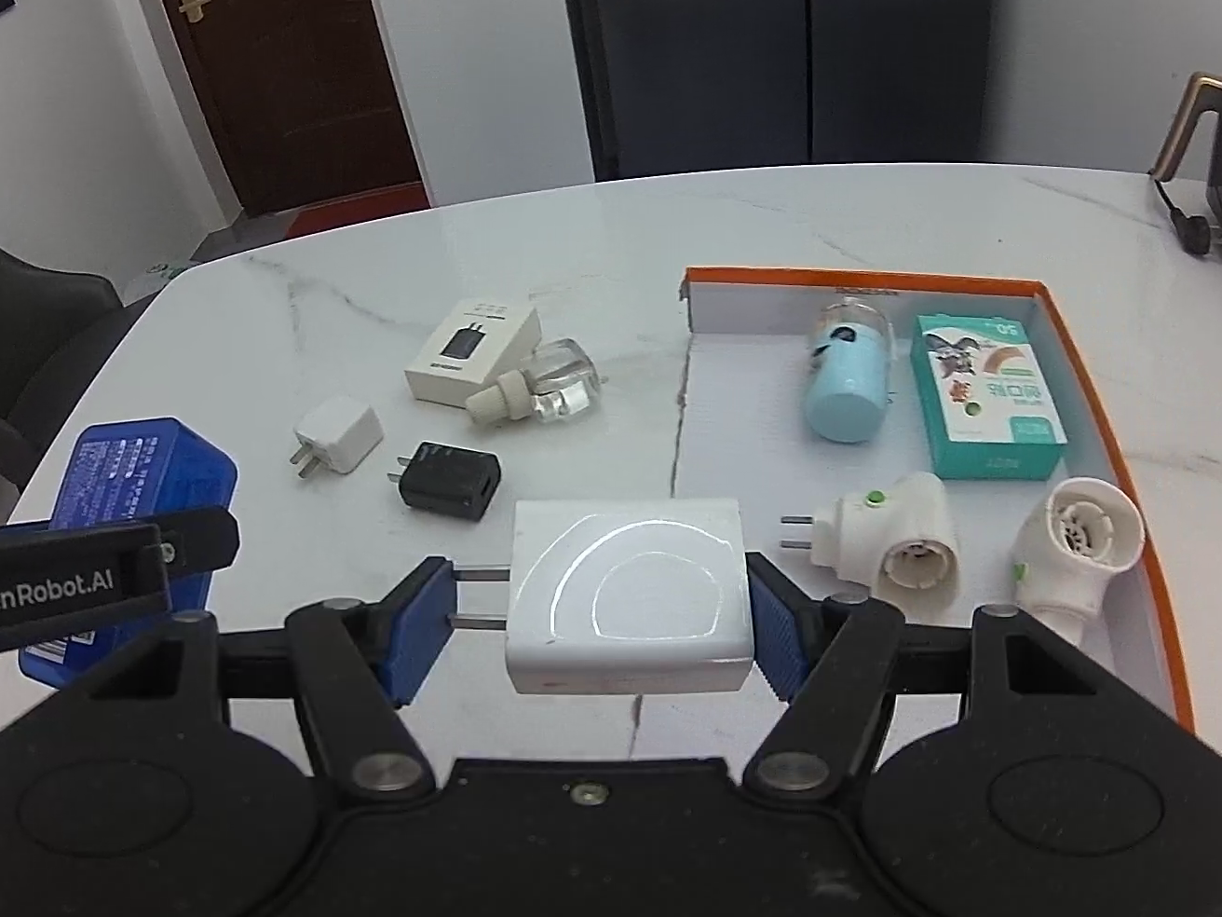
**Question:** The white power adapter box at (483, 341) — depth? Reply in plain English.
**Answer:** The depth is 418mm.

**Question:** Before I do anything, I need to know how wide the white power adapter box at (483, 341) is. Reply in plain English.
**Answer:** Looks like 81mm.

